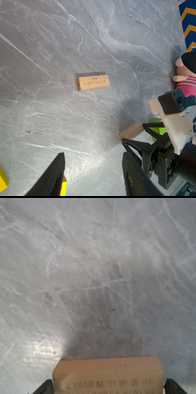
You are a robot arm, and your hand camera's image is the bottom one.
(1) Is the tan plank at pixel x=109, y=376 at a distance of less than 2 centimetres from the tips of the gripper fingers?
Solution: yes
